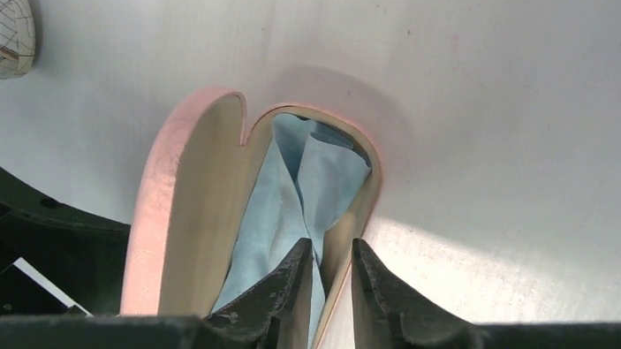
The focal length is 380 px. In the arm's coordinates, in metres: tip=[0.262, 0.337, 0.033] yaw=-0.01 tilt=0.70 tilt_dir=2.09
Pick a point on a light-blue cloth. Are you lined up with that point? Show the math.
Light-blue cloth: pixel (314, 170)
Going straight down, the gripper lands at: (353, 223)
Gap right in the image ~ -0.015 m
Gap up in the image ~ 0.024 m
Image right, in the arm's axes = (cos(yaw), sin(yaw)) = (cos(-0.01), sin(-0.01)) = (1.000, -0.010)
Image up, in the arm's axes = (-sin(yaw), cos(yaw)) = (0.010, 1.000)
Move = gap right * image right + gap up * image up = -0.015 * (1.000, -0.010) + 0.024 * (0.010, 1.000) = (-0.015, 0.024) m
New position = tip + move = (0.262, 0.337) + (-0.015, 0.024) = (0.247, 0.361) m
Length of the move = sqrt((-0.015)**2 + 0.024**2) = 0.028 m
Lined up (within 0.02 m)? 0.028 >= 0.02, so no
